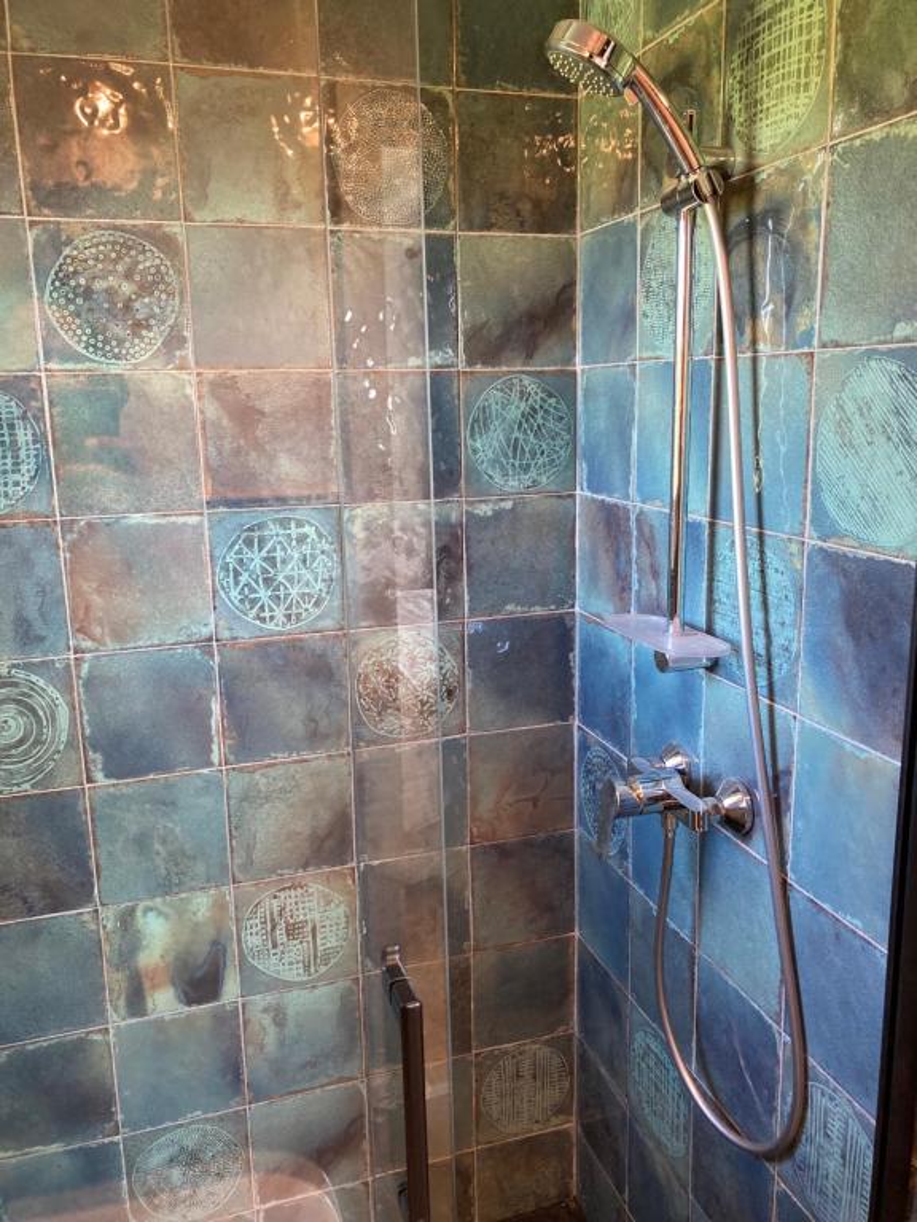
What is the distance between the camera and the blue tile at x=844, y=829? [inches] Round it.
around 52 in

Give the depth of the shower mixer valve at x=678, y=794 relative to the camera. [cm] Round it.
around 155 cm

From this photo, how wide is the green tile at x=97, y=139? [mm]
around 223 mm

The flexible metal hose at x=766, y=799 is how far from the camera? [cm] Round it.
around 140 cm

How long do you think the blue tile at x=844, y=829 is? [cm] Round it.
around 20 cm

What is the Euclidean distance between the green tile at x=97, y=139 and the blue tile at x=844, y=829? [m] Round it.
around 1.16 m

